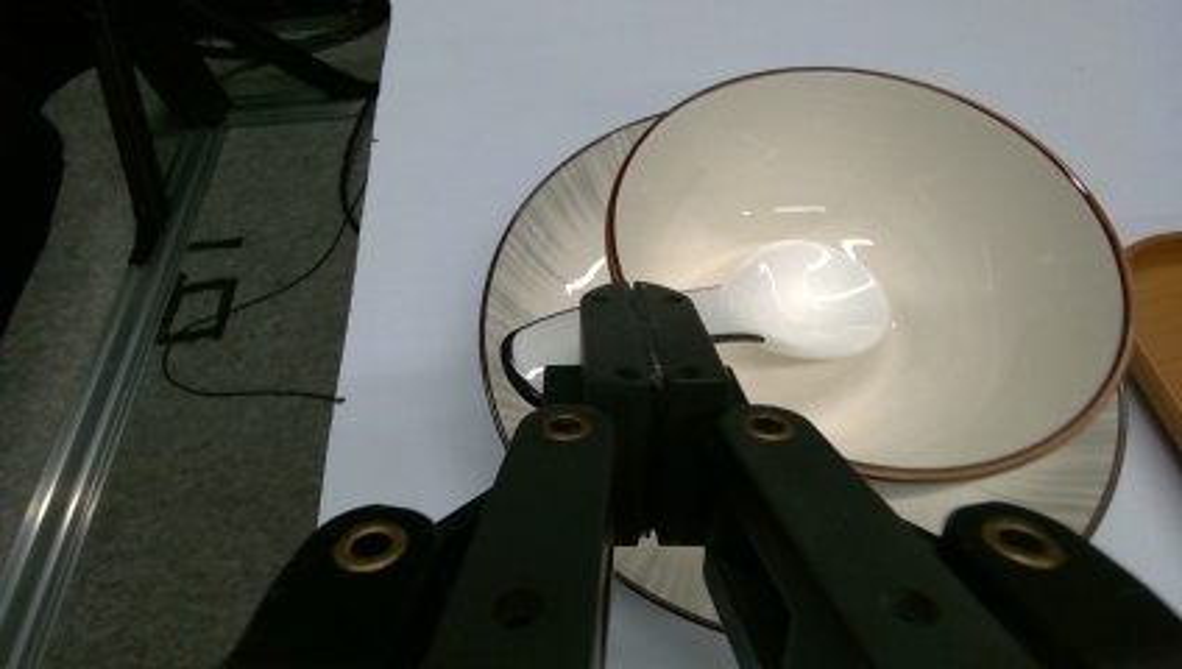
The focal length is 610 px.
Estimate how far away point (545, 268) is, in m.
0.206
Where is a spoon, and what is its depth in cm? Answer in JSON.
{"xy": [798, 299], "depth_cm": 18.2}
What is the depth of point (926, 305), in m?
0.179
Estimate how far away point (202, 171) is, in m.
1.203
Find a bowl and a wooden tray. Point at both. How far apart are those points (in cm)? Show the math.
Bowl: pixel (848, 160), depth: about 17.5 cm
Wooden tray: pixel (1149, 360), depth: about 18.6 cm
Offset in the image plane: about 11.5 cm
Depth offset = 18.6 - 17.5 = 1.1 cm
Distance = sqrt(offset in the image plane^2 + depth offset^2) = sqrt(11.5^2 + 1.1^2) = 11.6 cm
